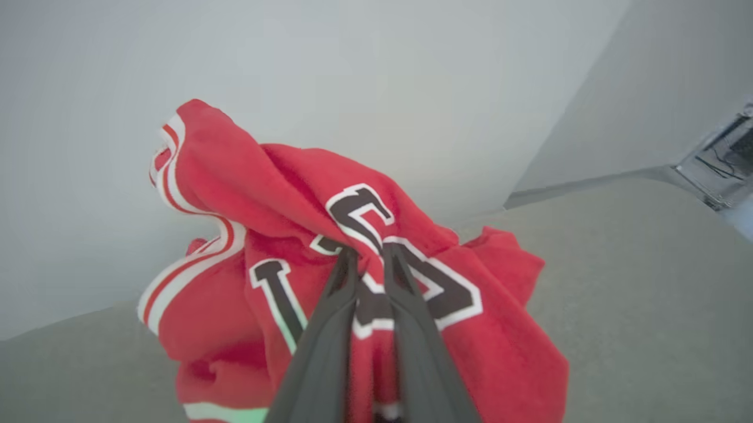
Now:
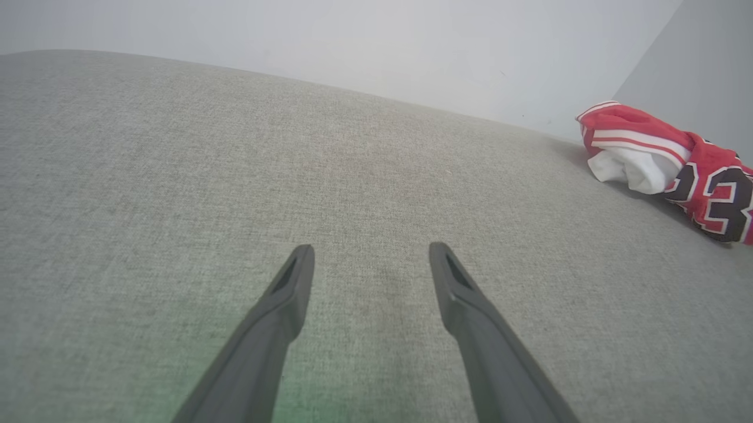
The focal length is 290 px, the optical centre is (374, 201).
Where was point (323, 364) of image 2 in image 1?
out of view
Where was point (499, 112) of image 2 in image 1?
[459, 182]
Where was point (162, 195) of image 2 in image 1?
out of view
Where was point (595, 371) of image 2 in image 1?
out of view
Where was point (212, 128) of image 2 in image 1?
out of view
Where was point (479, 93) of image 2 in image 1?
[436, 176]
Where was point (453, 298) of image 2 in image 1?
moved
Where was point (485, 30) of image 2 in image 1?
[432, 127]
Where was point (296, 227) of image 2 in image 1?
out of view
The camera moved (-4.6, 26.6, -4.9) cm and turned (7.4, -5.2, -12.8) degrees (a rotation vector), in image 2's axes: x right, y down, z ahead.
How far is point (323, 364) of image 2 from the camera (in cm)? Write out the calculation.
Same point in image 1: out of view, so can't triangulate
Estimated depth ~ 11.2 cm
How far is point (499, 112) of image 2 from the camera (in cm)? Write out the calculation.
Same point in image 1: (459, 182)
Lens distortion: small
With the camera's turn undone = (459, 182) rotated by (-7.4, 5.2, 12.8) degrees = (487, 242)
Shift in y = 242 - 112 = 130 px
Pixels from centre = 242 - 201 = 41 px
Depth = (focal length * move down - pixels from centre * move ahead) / shift = (290 * 26.6 - 41 * (-4.9)) / 130 = (7714 - (-200.9)) / 130 = 7914.9 / 130 = 60.9 cm
